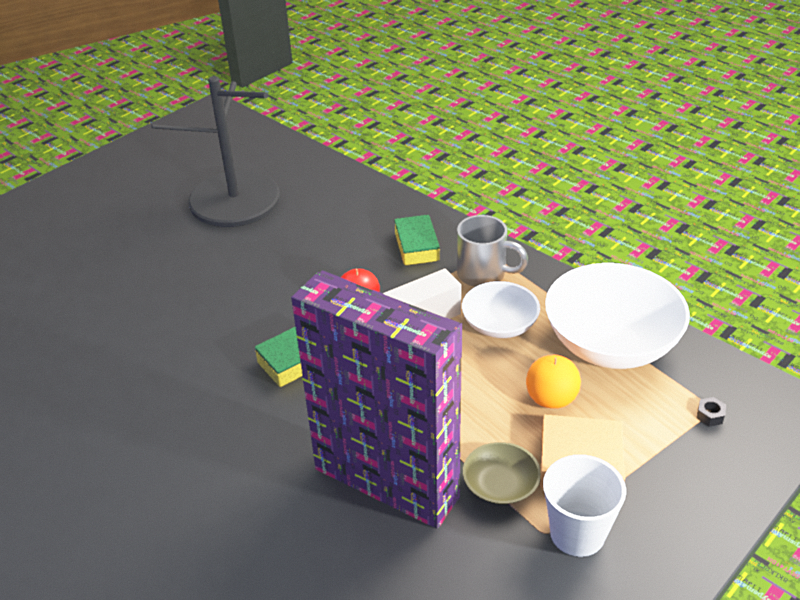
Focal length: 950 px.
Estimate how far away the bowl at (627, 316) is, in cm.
124.9
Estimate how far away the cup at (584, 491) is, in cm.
102.8
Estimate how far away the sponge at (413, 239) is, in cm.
146.4
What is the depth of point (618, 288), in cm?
134.3
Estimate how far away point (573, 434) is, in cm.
114.6
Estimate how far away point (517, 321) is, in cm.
134.3
